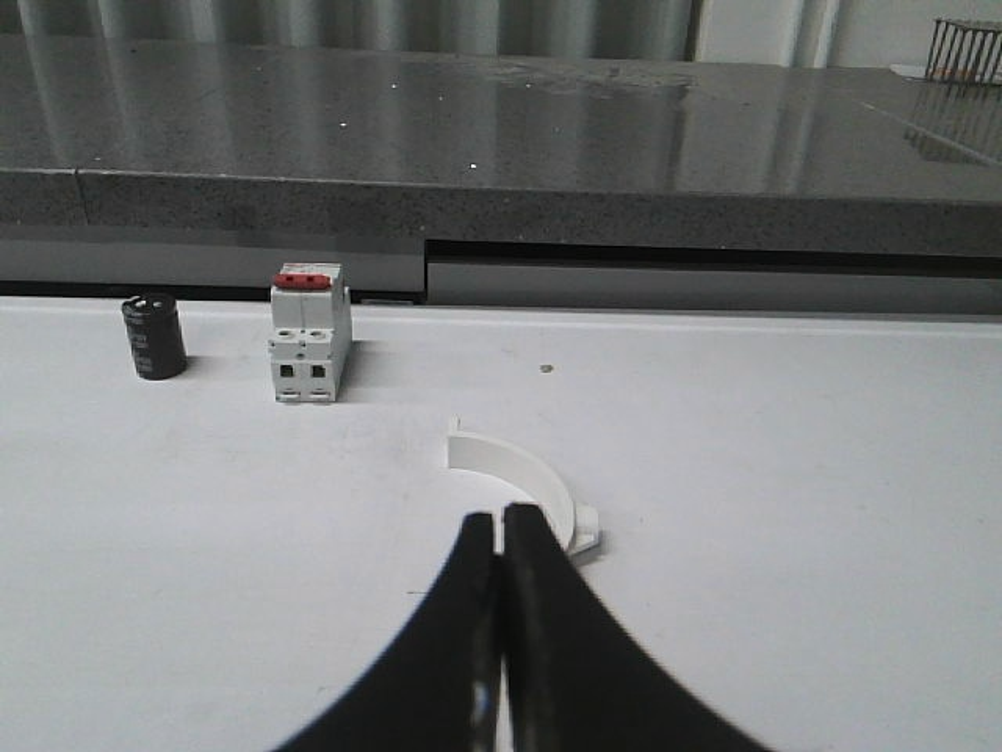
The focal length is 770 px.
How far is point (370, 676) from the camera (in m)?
0.07
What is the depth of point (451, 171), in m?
0.55
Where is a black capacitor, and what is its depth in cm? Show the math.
Pixel: (158, 356)
Edges: (146, 295), (163, 378)
Span in pixels = √((163 − 146)² + (378 − 295)²) = 85 px
True span ≈ 5.1 cm
Distance from the camera = focal length × true span / span in pixels = 770 × 5.1 / 85 = 46.2 cm
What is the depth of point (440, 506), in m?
0.39
